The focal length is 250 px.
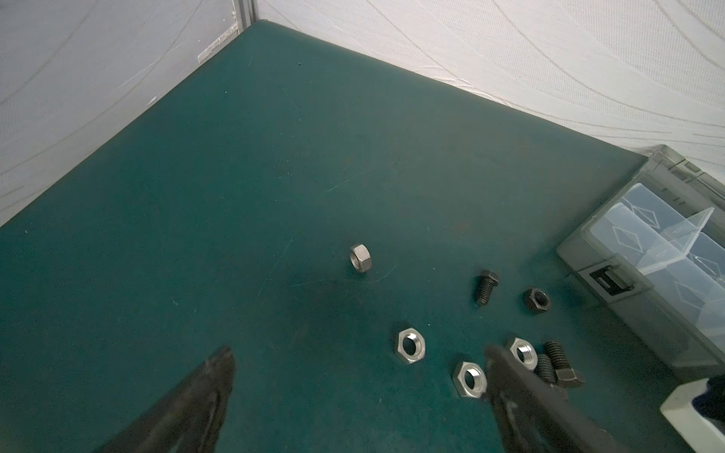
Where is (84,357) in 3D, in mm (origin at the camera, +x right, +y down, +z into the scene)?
(-198, 93, 182)

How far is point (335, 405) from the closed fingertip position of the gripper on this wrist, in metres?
0.129

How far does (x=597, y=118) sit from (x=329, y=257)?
528 millimetres

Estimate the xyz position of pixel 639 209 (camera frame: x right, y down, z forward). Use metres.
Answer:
(0.335, -0.011, 0.302)

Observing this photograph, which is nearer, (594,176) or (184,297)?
(184,297)

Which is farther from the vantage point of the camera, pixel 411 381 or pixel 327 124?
pixel 327 124

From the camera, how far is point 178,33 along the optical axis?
0.380 m

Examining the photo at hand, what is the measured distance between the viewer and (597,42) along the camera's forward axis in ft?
1.224

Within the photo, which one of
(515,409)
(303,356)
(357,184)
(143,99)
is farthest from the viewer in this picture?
(143,99)

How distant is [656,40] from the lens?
1.158 feet

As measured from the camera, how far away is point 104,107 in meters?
0.311

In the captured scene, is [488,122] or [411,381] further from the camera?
[488,122]

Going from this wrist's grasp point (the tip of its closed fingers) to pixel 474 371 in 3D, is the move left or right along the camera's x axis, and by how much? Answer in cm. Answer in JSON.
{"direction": "right", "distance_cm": 9.8}

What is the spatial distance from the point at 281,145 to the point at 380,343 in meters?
0.246

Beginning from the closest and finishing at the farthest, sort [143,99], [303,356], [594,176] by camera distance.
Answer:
1. [303,356]
2. [143,99]
3. [594,176]

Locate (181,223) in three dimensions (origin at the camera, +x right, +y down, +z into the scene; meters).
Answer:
(-0.174, 0.003, 0.247)

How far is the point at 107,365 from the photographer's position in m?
0.183

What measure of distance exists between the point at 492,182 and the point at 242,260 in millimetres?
327

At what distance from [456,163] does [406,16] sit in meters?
0.262

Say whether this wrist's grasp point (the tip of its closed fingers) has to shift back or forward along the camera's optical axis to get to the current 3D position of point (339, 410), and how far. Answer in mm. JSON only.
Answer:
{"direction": "forward", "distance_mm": 97}

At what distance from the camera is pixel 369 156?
1.110 feet

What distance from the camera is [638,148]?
458mm

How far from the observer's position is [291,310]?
0.223 m

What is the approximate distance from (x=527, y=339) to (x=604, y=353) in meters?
0.082

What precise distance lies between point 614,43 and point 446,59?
23.5cm

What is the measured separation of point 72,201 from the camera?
24.1 centimetres

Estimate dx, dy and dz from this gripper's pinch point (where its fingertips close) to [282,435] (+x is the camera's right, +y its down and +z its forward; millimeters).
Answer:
(-53, 91, 84)
